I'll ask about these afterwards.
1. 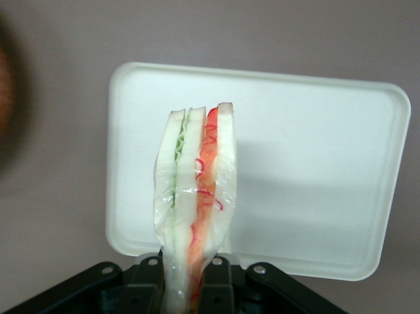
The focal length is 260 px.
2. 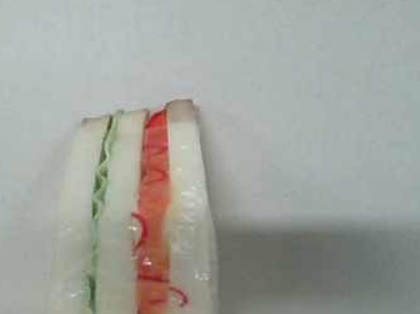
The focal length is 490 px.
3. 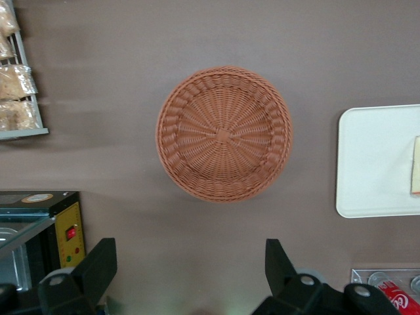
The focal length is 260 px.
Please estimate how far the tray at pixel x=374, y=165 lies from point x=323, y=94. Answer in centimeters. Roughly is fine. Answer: 21
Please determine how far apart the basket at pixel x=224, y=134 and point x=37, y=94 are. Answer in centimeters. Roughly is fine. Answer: 45
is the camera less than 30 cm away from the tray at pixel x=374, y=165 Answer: no
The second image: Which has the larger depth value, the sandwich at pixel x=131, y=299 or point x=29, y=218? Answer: point x=29, y=218
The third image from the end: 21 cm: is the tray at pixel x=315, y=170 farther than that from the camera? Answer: yes
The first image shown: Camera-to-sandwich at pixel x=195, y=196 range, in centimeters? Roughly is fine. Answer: 14
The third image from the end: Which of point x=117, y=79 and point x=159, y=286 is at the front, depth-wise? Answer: point x=159, y=286
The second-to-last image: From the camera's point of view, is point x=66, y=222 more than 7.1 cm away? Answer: yes
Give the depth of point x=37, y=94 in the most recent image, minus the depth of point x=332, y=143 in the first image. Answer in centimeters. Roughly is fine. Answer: 27
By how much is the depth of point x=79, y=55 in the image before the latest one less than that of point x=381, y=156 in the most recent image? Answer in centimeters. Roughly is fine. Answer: 40
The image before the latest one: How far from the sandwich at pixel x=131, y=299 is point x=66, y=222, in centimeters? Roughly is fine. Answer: 4
